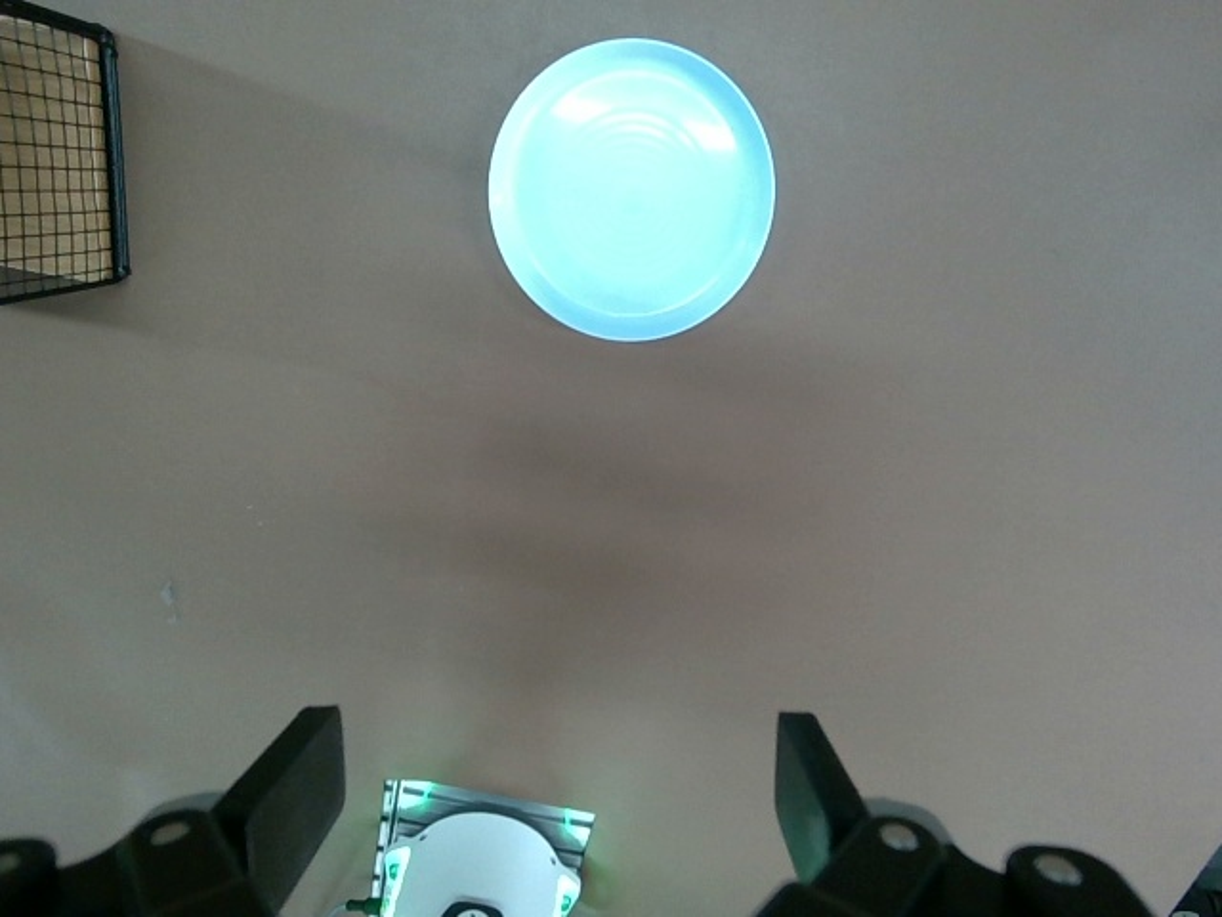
Q1. would the pale blue plate seen at [631, 191] be more than 3 in across
A1. Yes

Q2. Estimate the camera's range to the pale blue plate seen at [631, 191]. Answer in inches.
A2. Around 19.3 in

